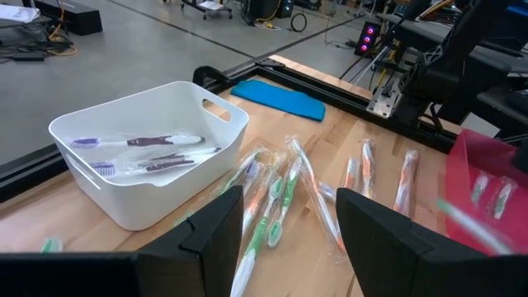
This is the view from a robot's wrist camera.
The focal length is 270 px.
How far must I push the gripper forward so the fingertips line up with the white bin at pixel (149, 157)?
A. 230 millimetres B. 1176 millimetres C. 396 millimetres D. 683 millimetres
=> A. 230 millimetres
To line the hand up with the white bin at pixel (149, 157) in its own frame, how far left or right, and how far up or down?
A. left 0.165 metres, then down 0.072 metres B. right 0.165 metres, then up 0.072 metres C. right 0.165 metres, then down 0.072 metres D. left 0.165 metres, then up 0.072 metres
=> A. left 0.165 metres, then down 0.072 metres
